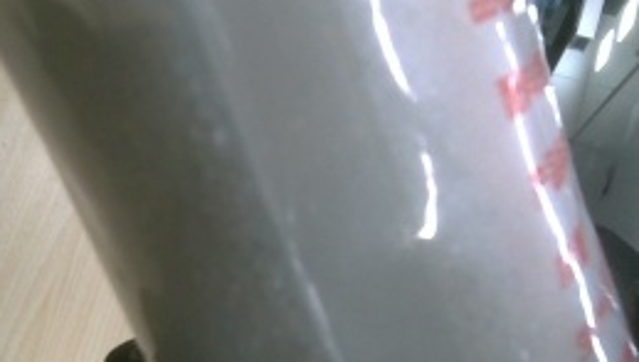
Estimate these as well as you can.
- How far from the pouch at (344, 230) is pixel (351, 195)?
- 0.3 centimeters
- For this image, determine the depth of the pouch at (344, 230).
- 4.9 centimeters
- Compute the depth of pixel (351, 195) in camera coordinates.
- 4.8 centimeters
- Determine whether pixel (1, 225) is positioned farther from the camera than pixel (351, 321).
- Yes
- I'd like to know the distance between pixel (351, 321) and pixel (571, 72).
- 415.3 centimeters
- Find the depth of pixel (8, 114).
- 24.3 centimeters
